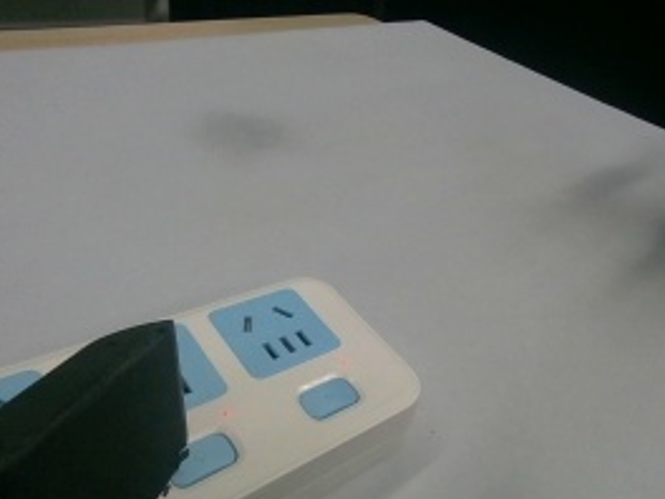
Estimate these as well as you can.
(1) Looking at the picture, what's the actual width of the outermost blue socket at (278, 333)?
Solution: Approx. 0.033 metres
